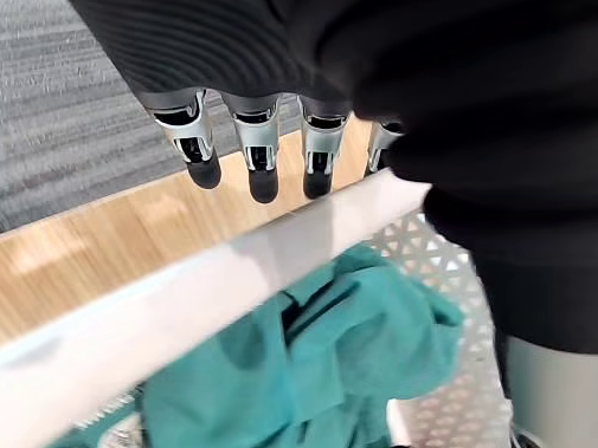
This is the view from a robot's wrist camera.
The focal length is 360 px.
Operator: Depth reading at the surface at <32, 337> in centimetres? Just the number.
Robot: 8.4
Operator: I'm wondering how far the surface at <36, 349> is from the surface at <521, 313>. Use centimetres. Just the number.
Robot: 9.8
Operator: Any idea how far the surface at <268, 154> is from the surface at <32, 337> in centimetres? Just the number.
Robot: 9.9
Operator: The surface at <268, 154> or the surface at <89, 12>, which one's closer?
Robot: surface at <89, 12>
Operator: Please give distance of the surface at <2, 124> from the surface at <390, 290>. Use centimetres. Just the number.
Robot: 64.5
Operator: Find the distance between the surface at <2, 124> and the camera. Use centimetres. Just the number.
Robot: 57.4
